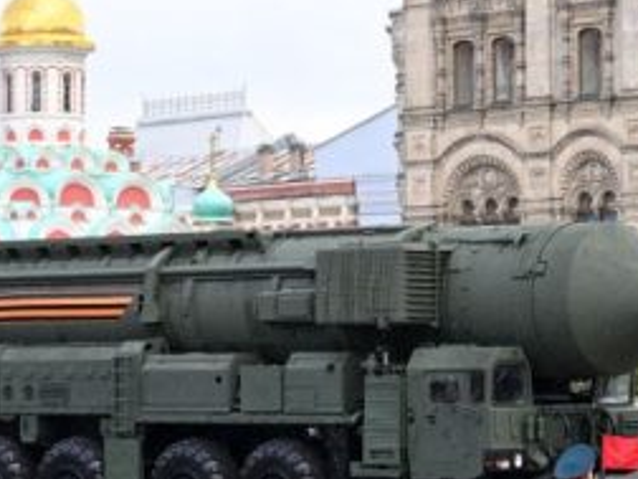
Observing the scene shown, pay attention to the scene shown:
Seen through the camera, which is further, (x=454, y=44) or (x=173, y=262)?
(x=454, y=44)

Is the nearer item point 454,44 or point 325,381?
point 325,381

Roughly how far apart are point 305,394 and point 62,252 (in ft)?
17.0

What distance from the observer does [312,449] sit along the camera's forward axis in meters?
34.6

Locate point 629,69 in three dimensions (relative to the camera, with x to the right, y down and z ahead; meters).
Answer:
(6.99, -3.83, 69.89)

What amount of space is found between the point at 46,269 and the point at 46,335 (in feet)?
2.87

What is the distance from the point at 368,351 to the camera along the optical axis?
34.8 m

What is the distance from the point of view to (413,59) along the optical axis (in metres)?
73.9

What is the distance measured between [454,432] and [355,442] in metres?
1.76

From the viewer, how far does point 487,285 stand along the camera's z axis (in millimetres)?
33681

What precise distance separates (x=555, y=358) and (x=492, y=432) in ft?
3.91

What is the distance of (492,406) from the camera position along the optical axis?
3288 cm

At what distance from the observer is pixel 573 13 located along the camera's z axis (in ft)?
232

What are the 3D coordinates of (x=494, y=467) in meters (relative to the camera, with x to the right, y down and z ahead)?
(1.86, 2.41, 32.79)

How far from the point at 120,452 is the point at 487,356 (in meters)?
5.09

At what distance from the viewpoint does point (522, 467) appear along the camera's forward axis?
33061mm

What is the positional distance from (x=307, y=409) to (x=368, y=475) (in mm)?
1195

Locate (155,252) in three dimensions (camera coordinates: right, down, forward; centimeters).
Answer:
(-195, 15, 3728)

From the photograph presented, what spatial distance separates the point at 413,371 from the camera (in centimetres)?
3353

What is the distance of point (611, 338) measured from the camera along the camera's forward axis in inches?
1307
